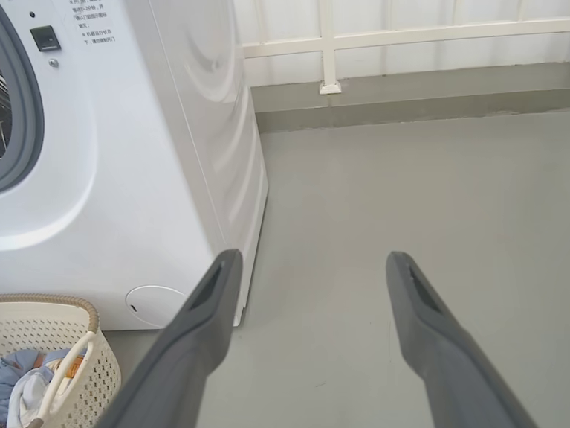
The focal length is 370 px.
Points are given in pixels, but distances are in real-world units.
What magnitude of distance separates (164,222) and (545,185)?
2.533 ft

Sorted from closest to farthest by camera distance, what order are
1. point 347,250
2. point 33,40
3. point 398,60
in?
point 33,40 → point 347,250 → point 398,60

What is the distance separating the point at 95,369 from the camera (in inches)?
19.15

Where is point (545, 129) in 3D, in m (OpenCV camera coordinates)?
(0.694, -0.223, 0.927)

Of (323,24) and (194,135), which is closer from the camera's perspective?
(194,135)

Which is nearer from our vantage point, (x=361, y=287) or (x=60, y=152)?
(x=60, y=152)

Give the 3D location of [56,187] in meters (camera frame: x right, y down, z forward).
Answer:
(-0.277, -0.032, 0.454)

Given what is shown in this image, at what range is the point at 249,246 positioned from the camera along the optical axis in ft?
2.259

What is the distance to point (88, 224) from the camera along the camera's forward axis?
464mm

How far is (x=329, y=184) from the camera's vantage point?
0.885m

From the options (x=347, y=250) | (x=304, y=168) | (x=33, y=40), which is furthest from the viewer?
(x=304, y=168)

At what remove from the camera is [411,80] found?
46.14 inches

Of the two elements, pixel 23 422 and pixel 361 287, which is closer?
pixel 23 422

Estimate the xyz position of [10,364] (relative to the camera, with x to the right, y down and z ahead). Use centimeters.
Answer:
(-36.6, 20.1, 50.2)

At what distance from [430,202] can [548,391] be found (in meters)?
0.414

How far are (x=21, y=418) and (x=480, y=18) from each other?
1.319m

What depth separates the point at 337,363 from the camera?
20.79 inches

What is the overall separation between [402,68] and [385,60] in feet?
0.212

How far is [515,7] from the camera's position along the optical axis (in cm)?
97.8

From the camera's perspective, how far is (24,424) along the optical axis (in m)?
0.418

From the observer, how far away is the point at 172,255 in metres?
0.489

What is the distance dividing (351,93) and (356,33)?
0.580ft

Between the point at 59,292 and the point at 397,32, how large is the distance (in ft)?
3.437
